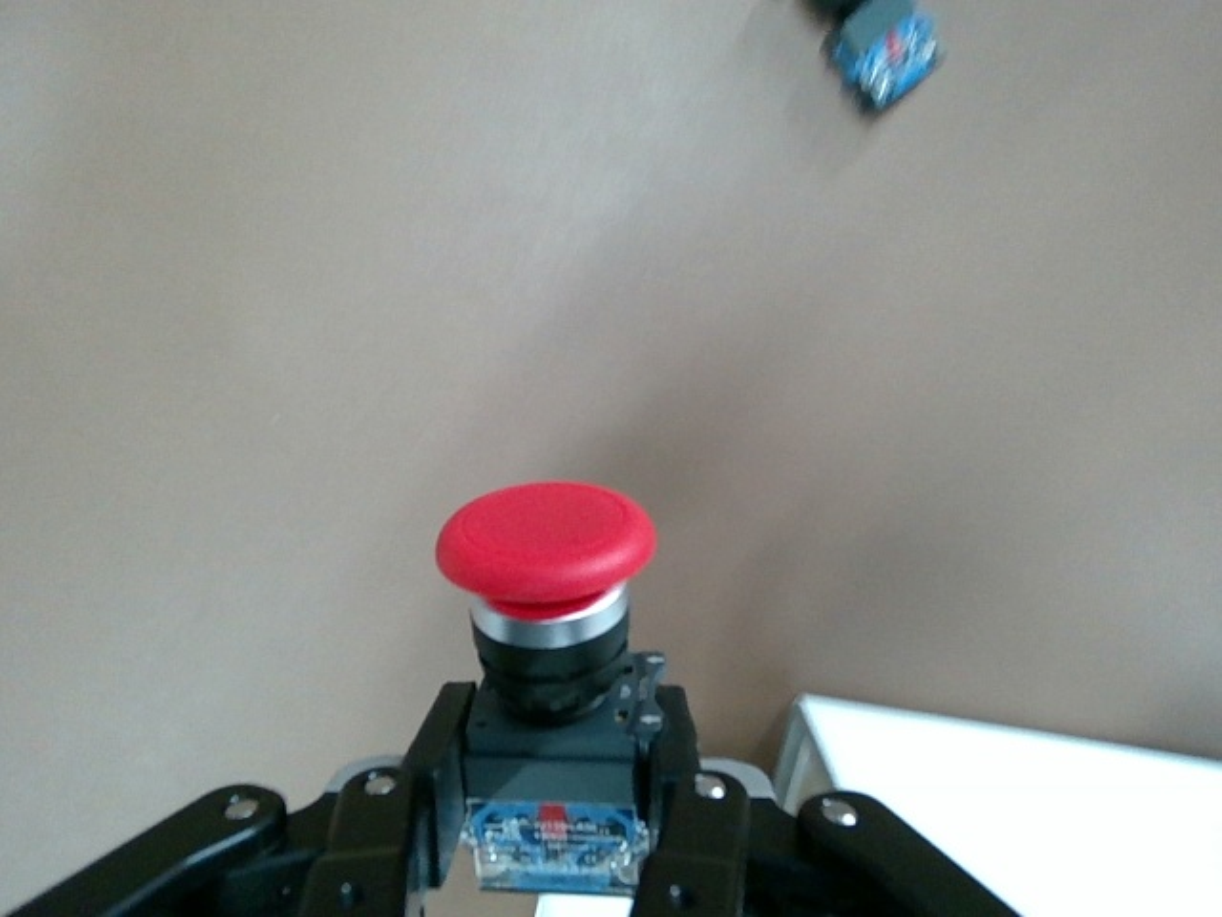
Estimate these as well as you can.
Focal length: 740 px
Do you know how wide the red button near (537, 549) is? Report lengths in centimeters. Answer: 3.7 centimeters
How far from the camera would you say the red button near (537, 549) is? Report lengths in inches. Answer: 4.9 inches
